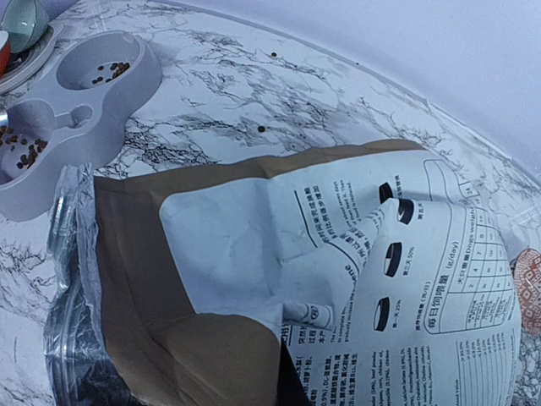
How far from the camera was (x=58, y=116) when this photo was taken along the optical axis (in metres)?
0.27

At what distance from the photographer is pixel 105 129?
0.940 ft

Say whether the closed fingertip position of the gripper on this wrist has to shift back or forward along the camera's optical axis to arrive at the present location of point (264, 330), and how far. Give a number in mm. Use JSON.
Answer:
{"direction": "back", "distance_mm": 30}

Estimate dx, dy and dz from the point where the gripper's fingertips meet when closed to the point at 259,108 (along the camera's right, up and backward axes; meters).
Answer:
(-0.006, 0.172, -0.276)

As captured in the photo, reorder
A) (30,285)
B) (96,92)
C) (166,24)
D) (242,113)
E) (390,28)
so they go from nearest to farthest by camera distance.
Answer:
(30,285)
(96,92)
(242,113)
(390,28)
(166,24)

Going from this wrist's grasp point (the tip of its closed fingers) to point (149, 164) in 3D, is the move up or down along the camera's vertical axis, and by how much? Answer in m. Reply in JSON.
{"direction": "up", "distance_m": 0.093}

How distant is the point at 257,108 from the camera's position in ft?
1.21

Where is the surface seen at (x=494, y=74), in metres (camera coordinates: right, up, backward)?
(0.385, 0.210, -0.348)

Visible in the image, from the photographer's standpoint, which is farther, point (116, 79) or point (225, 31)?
point (225, 31)

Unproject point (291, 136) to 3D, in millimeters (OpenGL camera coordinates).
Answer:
(34, 80, -356)

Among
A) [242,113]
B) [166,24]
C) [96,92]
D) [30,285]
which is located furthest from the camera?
[166,24]

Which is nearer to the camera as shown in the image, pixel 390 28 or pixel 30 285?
pixel 30 285

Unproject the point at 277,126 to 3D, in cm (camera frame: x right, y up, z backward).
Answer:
(1.8, 9.4, -36.0)

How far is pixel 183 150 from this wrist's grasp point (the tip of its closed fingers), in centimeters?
27.6

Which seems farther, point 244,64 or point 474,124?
point 474,124

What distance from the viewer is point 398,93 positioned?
429mm

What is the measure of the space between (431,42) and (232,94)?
0.33 metres

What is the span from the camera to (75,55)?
1.067 feet

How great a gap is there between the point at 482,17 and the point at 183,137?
1.536 ft

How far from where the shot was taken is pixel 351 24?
414 millimetres

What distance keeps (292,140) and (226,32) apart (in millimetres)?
246

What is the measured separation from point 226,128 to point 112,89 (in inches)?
5.84

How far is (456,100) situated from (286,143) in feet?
1.15

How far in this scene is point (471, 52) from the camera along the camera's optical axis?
1.126 feet

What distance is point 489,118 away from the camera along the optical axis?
416 mm

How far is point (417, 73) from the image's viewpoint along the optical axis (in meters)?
0.43

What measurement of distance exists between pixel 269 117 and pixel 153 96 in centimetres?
15.9
